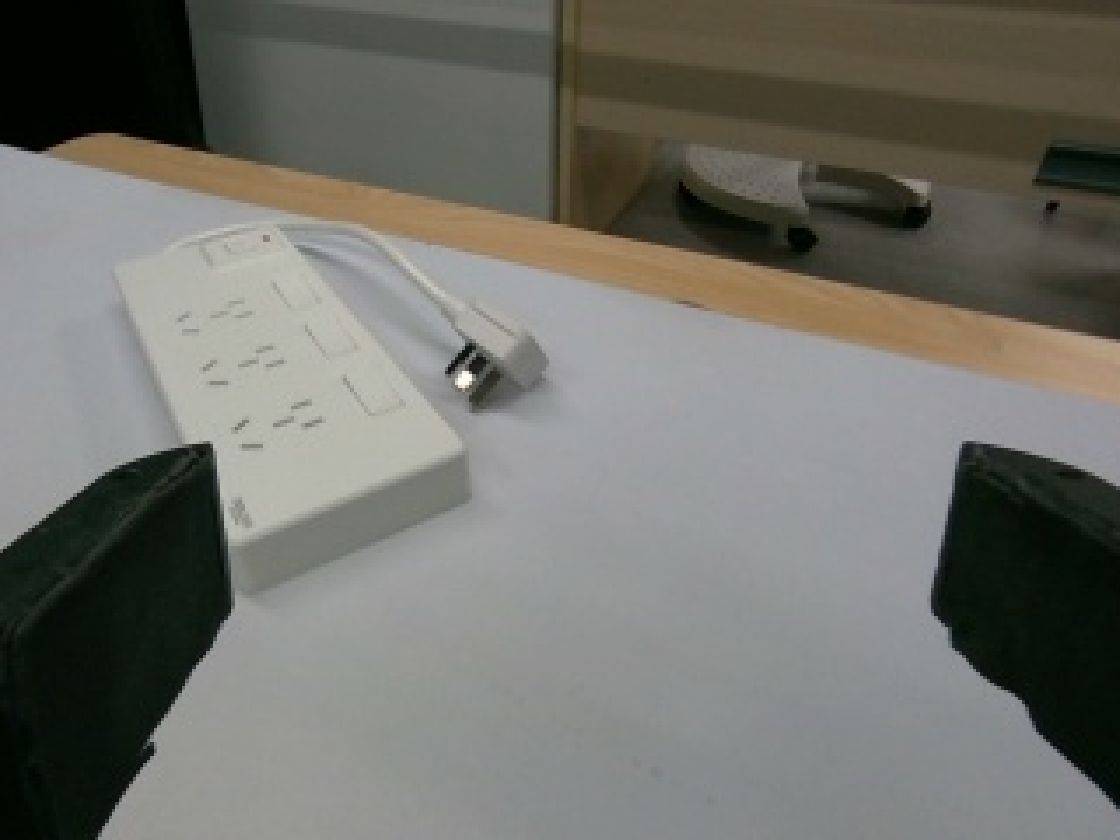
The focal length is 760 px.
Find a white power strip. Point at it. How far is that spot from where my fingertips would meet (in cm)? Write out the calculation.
Where the fingertips would meet: at (573, 463), depth ≈ 11.2 cm
White power strip: at (341, 460), depth ≈ 26.3 cm
Forward = object depth − fingertip depth = 26.3 − 11.2 = 15.1 cm
Right of the fingertips ≈ -6.8 cm
Down from the fingertips ≈ 0.8 cm
Straight-line distance = √(forward² + right² + down²) = √(15.1² + (-6.8)² + 0.8²) = 16.6 cm
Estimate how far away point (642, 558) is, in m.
0.259
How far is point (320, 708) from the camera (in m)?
0.217
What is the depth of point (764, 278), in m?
0.450
